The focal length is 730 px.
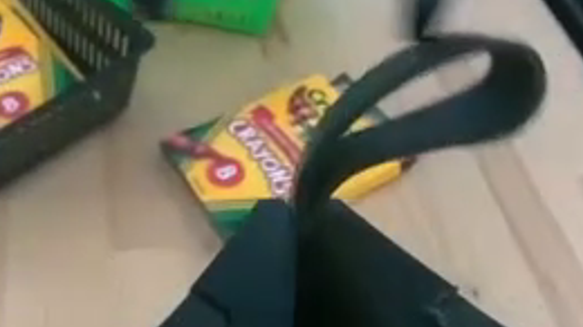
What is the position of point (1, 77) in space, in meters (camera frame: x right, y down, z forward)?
(-0.149, -0.044, 0.358)

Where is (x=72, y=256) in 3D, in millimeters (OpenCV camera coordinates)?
(-100, 42, 328)

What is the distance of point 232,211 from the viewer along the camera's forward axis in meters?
0.337

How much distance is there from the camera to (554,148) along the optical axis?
1.294ft

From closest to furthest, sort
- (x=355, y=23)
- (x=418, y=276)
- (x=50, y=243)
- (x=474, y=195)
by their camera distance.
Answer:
(x=418, y=276) → (x=50, y=243) → (x=474, y=195) → (x=355, y=23)

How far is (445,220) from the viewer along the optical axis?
1.177 feet

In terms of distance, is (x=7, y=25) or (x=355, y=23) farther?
(x=355, y=23)

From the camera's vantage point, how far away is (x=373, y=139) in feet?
0.367

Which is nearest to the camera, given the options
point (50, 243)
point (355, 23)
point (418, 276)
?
point (418, 276)

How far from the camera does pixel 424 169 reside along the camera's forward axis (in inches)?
14.86

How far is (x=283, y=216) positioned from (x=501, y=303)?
25.8 centimetres

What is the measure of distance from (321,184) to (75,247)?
249mm

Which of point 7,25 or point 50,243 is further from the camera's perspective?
point 7,25

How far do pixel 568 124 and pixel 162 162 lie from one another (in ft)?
0.720

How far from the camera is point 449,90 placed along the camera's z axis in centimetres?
41.4

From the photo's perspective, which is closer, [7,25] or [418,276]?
[418,276]

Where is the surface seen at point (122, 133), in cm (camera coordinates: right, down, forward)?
(-8.9, -1.6, 37.5)

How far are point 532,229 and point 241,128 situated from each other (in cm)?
14.9

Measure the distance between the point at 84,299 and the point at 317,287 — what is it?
24.8 centimetres

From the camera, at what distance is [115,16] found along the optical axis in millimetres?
352

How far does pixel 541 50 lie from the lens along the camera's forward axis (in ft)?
1.454

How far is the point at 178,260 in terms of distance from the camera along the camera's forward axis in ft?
1.089
